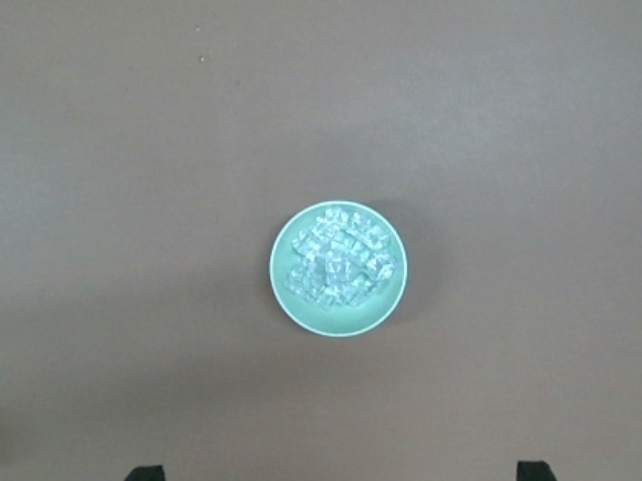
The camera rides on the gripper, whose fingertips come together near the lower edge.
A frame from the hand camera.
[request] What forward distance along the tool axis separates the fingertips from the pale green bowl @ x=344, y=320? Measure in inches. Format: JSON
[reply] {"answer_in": 17.4}
